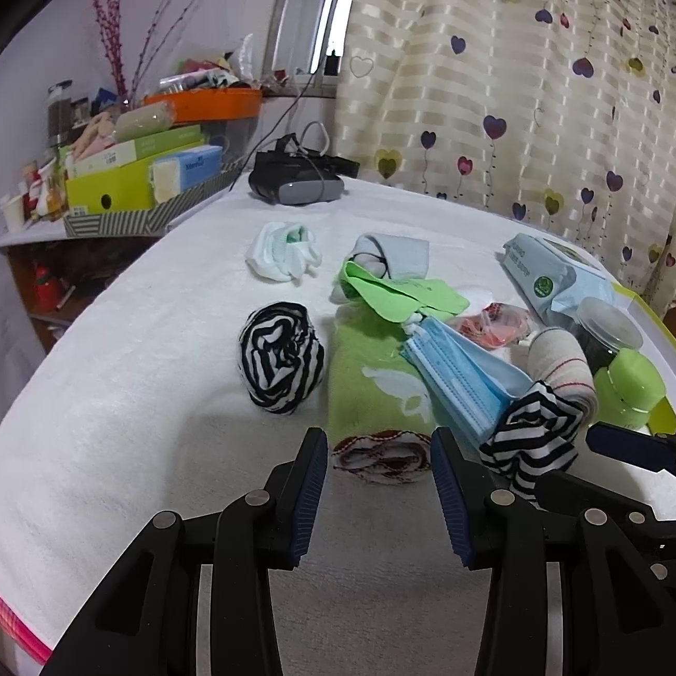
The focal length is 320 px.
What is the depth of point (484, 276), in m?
0.353
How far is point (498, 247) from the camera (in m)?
0.441
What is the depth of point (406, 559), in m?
0.126
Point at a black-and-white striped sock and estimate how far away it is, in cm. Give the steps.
Location: (280, 355)
Edges: (241, 373), (320, 343)
Size in the image = sqrt((320 - 241)**2 + (373 - 343)**2) = 85 px
Actual size ~ 5.0 cm
Distance from the camera = focal length * actual size / size in the image = 320 * 5.0 / 85 = 18.8 cm
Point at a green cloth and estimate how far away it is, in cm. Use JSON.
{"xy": [396, 299], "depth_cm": 17.3}
